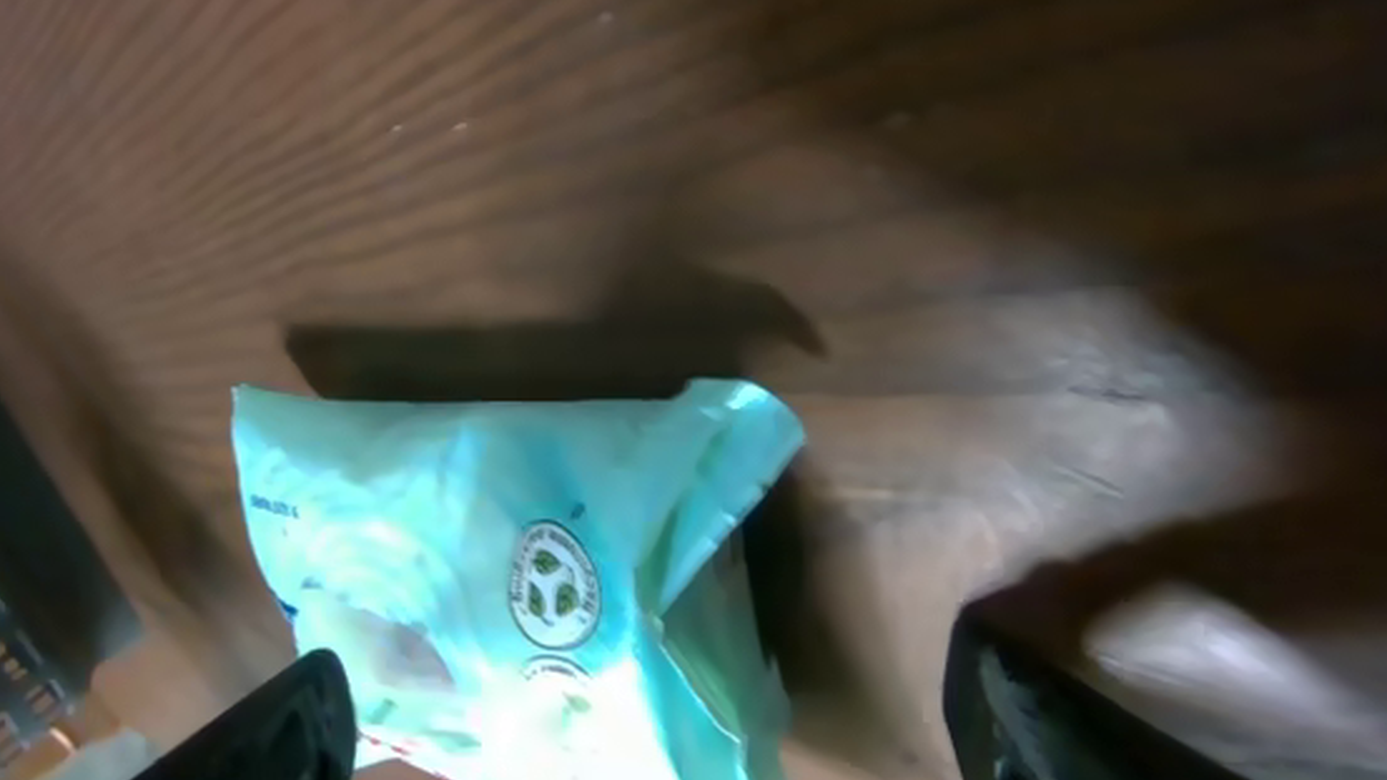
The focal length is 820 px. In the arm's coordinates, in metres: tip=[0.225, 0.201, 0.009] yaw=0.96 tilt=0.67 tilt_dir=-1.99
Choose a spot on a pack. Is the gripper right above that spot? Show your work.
Pack: at (517, 588)
Spot straight below the gripper: (633, 706)
Error right in the image ≈ -0.017 m
Error up in the image ≈ 0.009 m
Image right, in the arm's axes = (cos(yaw), sin(yaw)) = (cos(0.96), sin(0.96)) = (0.574, 0.819)
Image up, in the arm's axes = (-sin(yaw), cos(yaw)) = (-0.819, 0.574)
Move = error right × image right + error up × image up = -0.017 × (0.574, 0.819) + 0.009 × (-0.819, 0.574) = (-0.017, -0.009) m
Target = tip + move = (0.225, 0.201) + (-0.017, -0.009) = (0.208, 0.192) m
Distance to move = √((-0.017)² + (-0.009)²) = 0.019 m
Lined up (within 0.02 m)? 0.019 < 0.02, so yes
